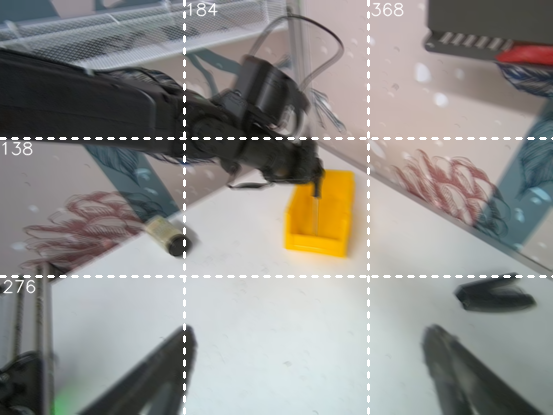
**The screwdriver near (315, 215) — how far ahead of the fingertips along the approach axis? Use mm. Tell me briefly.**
That'd be 392 millimeters.

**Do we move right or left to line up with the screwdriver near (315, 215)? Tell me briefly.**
The screwdriver near (315, 215)? right.

